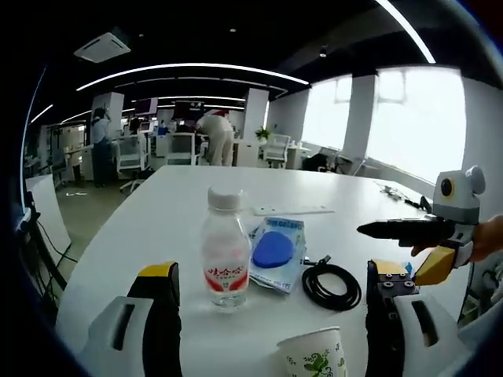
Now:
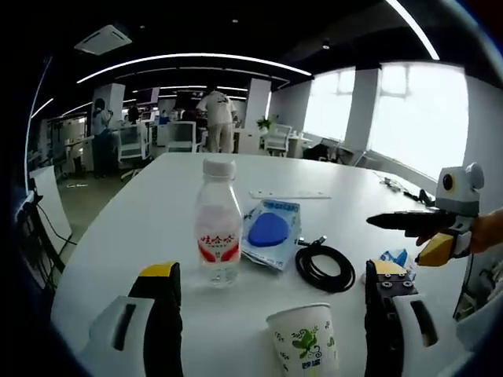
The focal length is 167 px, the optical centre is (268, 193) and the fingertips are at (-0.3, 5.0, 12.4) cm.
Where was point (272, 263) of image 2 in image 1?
[279, 286]
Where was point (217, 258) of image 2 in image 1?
[225, 287]
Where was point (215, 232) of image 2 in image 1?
[223, 264]
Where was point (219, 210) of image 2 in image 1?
[226, 239]
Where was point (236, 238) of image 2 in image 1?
[244, 269]
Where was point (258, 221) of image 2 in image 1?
[263, 240]
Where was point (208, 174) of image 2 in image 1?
[214, 207]
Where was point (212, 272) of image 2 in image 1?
[220, 299]
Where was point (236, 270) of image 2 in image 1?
[243, 296]
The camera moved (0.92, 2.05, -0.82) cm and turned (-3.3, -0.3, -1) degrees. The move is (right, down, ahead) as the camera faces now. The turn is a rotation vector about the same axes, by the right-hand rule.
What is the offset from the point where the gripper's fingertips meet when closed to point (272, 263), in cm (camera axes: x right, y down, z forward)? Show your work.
Same point in image 1: (279, 286)
Lens distortion: too large to triangulate
Depth ≈ 24.7 cm
Right of the camera ≈ 0.7 cm
Down from the camera ≈ 11.0 cm
From the fingertips = (right, down, depth) - fingertips = (0.7, 11.0, 24.7) - (-0.3, 5.0, 12.4) = (1.0, 6.0, 12.3) cm
Between the fingers? no
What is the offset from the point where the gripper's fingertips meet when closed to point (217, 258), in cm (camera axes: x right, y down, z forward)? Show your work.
Same point in image 1: (225, 287)
Lens distortion: too large to triangulate
Depth ≈ 17.1 cm
Right of the camera ≈ -5.7 cm
Down from the camera ≈ 7.2 cm
From the fingertips = (right, down, depth) - fingertips = (-5.7, 7.2, 17.1) - (-0.3, 5.0, 12.4) = (-5.4, 2.2, 4.7) cm
Between the fingers? no
